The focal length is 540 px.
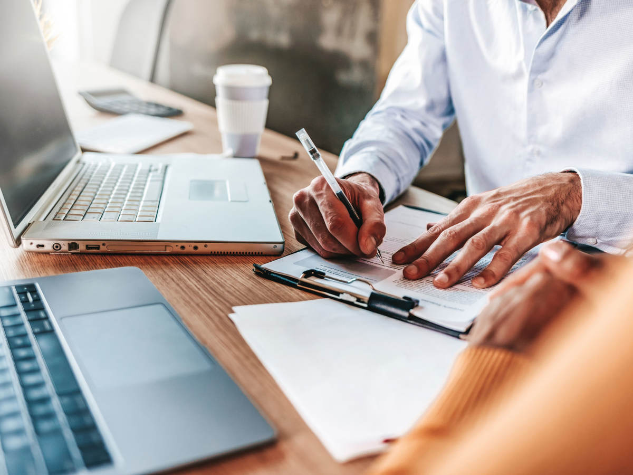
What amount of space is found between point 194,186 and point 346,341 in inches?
18.5

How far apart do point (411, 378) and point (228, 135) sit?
81cm

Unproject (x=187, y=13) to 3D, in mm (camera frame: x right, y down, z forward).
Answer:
(-550, -953, 2285)

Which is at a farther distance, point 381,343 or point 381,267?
point 381,267

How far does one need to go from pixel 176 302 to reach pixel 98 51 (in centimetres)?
296

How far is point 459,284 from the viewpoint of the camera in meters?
0.62

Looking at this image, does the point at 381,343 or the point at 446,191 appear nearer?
the point at 381,343

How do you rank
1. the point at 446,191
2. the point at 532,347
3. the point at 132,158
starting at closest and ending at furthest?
1. the point at 532,347
2. the point at 132,158
3. the point at 446,191

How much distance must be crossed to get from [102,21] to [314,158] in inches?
108

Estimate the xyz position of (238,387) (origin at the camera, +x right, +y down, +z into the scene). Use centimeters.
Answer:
(-6, 12, 42)

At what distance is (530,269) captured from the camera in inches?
15.8

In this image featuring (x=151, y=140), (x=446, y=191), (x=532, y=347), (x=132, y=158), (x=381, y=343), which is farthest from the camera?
(x=446, y=191)

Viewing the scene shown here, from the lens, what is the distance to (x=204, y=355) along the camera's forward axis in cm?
46

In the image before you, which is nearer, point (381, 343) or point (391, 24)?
point (381, 343)

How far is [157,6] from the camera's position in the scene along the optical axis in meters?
2.20

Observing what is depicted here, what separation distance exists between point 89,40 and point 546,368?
341cm

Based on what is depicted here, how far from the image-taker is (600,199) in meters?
0.74

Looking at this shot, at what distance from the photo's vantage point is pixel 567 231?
76 centimetres

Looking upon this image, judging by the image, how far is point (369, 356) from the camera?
48 centimetres

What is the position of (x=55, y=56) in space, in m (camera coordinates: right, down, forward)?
(-1.45, -1.00, 2.97)

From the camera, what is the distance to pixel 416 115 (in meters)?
1.13

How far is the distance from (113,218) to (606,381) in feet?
2.04

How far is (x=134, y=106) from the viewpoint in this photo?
1481mm
